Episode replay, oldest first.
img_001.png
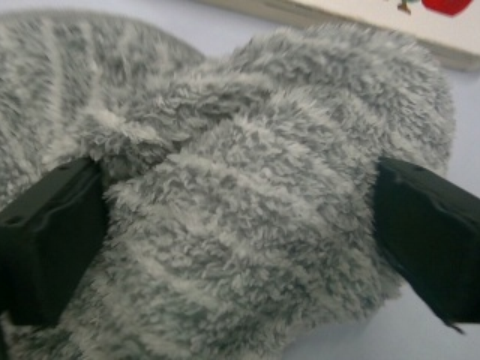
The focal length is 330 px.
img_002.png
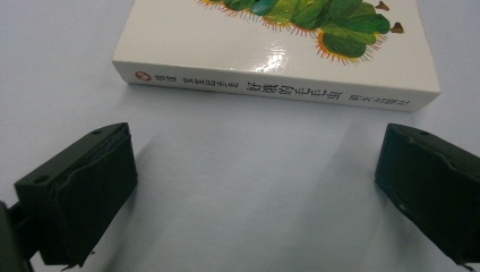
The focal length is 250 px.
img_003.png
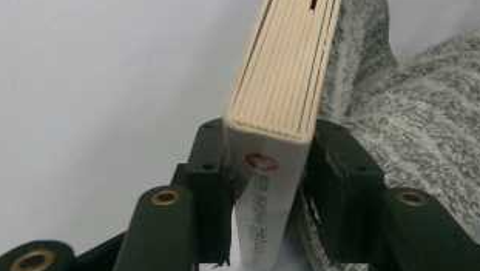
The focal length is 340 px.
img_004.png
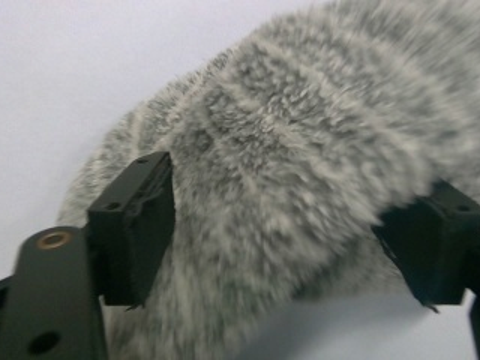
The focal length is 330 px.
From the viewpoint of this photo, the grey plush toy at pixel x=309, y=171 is 0.077 m away.
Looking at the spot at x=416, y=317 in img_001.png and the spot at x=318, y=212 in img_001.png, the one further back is the spot at x=416, y=317 in img_001.png.
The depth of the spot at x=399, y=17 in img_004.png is 0.081 m.
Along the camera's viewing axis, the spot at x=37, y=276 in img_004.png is 0.061 m out.
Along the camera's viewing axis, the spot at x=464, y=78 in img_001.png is 0.165 m out.
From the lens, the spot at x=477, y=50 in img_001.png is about 0.156 m away.
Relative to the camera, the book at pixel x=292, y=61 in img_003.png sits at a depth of 0.080 m.
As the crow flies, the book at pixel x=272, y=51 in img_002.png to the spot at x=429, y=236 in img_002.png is 0.085 m.
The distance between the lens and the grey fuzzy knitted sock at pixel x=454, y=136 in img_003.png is 0.127 m.
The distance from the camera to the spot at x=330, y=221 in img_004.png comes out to 0.074 m.
